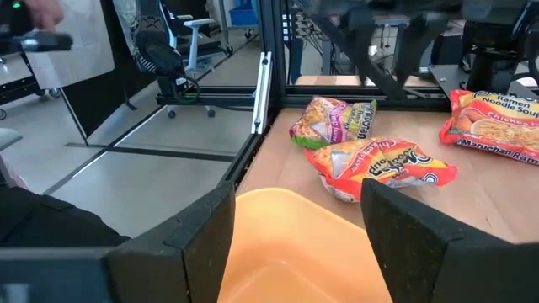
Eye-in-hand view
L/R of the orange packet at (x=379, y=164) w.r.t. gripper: Right.
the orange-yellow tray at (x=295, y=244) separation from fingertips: 128 mm.
